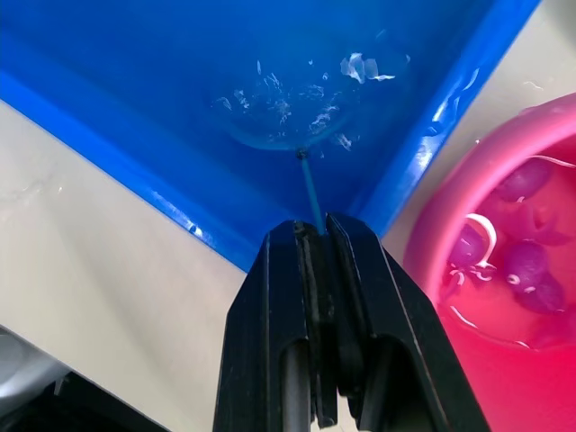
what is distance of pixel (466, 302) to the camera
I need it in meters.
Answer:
I'd say 0.157 meters.
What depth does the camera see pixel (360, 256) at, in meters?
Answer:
The camera is 0.067 meters from pixel (360, 256).
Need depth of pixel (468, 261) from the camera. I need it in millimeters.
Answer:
I'd estimate 156 millimeters.
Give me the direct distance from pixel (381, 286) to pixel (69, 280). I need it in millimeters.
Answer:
Around 238 millimeters.
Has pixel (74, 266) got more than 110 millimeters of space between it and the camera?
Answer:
yes
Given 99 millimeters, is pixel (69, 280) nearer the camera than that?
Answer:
no
